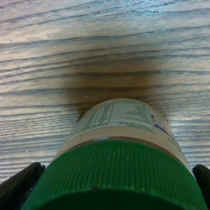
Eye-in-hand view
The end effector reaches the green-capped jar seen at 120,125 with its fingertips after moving 0.0 inches left, 1.1 inches up and 0.0 inches forward.
